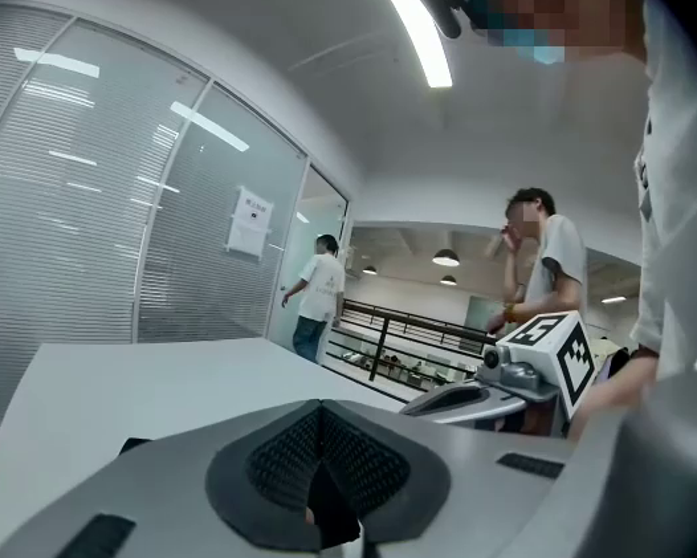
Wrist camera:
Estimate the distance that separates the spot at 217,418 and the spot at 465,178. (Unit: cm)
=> around 278cm
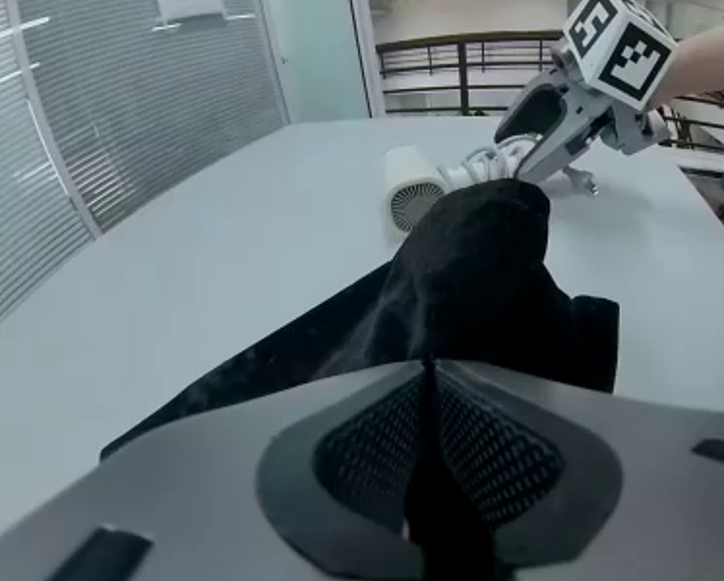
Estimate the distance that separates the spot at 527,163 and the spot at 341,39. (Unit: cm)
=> around 206cm
